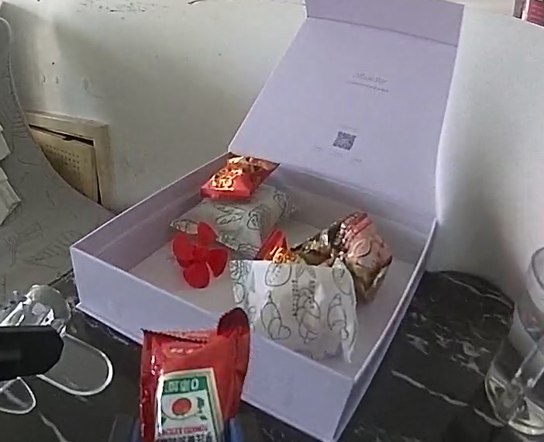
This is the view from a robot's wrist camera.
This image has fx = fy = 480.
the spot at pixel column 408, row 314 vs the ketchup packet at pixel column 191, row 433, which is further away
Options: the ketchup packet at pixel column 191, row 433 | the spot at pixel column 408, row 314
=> the spot at pixel column 408, row 314
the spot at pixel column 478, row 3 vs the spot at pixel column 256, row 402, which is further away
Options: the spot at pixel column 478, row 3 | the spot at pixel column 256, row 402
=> the spot at pixel column 478, row 3
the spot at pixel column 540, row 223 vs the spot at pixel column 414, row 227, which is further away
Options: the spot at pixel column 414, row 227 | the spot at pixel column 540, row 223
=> the spot at pixel column 414, row 227
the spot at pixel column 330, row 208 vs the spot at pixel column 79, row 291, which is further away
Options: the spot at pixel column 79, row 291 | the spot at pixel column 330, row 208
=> the spot at pixel column 330, row 208
